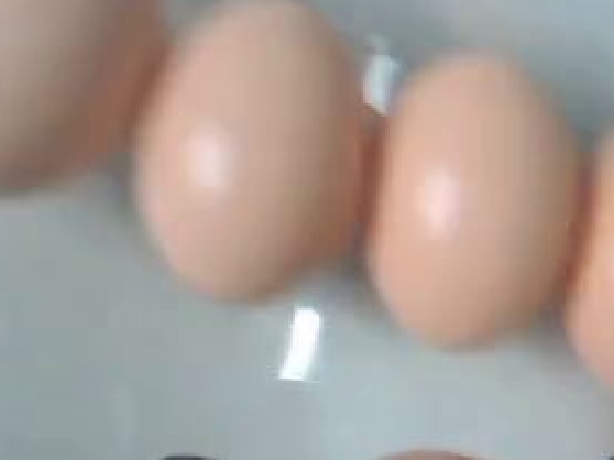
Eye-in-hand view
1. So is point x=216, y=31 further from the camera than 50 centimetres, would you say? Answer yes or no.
No
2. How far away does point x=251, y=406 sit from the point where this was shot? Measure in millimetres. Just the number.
233
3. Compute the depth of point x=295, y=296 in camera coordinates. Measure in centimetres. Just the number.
23.5
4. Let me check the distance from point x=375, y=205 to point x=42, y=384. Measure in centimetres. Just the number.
8.0
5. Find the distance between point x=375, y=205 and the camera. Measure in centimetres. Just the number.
20.2
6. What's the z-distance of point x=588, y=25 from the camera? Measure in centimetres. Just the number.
25.0
